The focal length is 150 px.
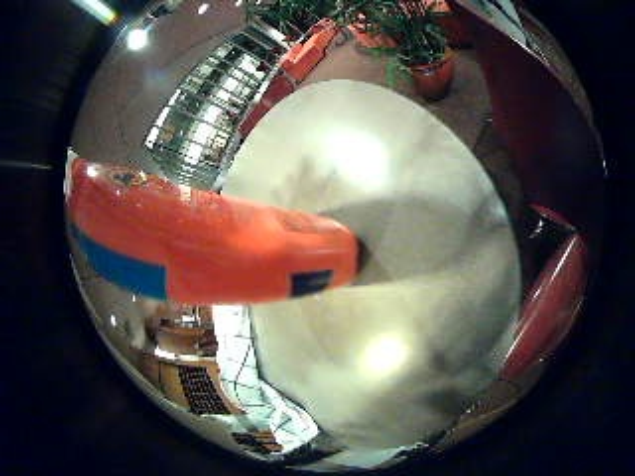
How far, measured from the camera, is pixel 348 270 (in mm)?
79

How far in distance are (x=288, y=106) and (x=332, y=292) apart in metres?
0.346

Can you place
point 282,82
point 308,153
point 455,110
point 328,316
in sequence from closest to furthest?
point 328,316, point 308,153, point 282,82, point 455,110

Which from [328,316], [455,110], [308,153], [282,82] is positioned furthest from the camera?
[455,110]

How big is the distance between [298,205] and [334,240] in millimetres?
95

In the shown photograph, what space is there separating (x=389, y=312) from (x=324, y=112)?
220mm

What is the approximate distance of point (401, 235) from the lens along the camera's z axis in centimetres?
8.8

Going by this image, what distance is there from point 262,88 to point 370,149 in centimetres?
591.8

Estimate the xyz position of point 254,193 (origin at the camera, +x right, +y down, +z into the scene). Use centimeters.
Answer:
(-15.9, -1.2, 26.2)

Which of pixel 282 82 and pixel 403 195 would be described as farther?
pixel 282 82

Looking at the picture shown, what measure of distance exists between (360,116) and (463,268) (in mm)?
150

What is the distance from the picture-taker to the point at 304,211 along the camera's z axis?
153mm

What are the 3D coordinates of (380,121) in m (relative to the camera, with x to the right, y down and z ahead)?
(0.037, -0.068, 0.119)

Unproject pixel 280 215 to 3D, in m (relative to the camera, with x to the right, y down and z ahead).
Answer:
(-0.028, 0.007, 0.069)

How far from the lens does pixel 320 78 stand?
2.301 meters

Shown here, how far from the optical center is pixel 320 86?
0.213 meters

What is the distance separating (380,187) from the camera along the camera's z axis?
0.347 feet

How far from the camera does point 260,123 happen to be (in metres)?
0.412

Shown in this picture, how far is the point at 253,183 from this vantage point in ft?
0.937

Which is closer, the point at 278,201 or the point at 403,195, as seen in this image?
the point at 403,195

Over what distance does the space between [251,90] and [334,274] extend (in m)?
5.714

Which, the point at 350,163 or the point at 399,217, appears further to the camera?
the point at 350,163

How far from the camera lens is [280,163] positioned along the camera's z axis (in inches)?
8.66
